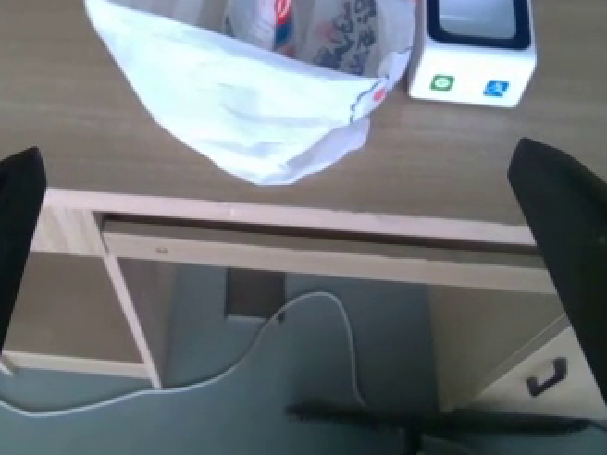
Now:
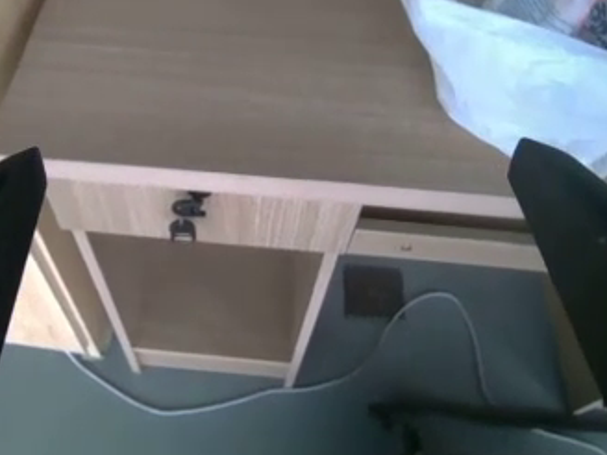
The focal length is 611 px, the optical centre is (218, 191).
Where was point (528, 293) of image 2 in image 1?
[410, 292]
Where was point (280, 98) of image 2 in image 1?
[6, 103]
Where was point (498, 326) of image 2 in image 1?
[376, 326]
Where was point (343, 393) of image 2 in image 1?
[212, 393]
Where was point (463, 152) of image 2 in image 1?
[173, 155]
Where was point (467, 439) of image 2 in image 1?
[333, 439]
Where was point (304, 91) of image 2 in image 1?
[32, 95]
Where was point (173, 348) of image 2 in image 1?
[32, 349]
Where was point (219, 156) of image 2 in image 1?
out of view
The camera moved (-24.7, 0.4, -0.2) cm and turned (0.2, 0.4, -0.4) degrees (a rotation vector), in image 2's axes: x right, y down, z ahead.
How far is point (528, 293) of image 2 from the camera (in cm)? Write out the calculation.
Match in image 1: (410, 292)
Lens distortion: small
Without the rotation = (410, 292) rotated by (-0.2, -0.4, 0.4) degrees = (405, 295)
Parallax in x = 405 - 528 = -123 px
Pixels from centre = 405 - 218 = 187 px
Depth = (focal length · move right - pixels from centre · move ahead) / parallax = (611 · (-24.7) - 187 · (-0.2)) / (-123) = (-15091.7 - (-37.4)) / (-123) = -15054.3 / (-123) = 122.4 cm
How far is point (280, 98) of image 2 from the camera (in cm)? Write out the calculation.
Match in image 1: (6, 103)
Lens distortion: small
Without the rotation = (6, 103) rotated by (-0.2, -0.4, 0.4) degrees = (2, 103)
Parallax in x = 2 - 280 = -278 px
Pixels from centre = 2 - 218 = -216 px
Depth = (focal length · move right - pixels from centre · move ahead) / parallax = (611 · (-24.7) - (-216) · (-0.2)) / (-278) = (-15091.7 - 43.2) / (-278) = -15134.9 / (-278) = 54.4 cm
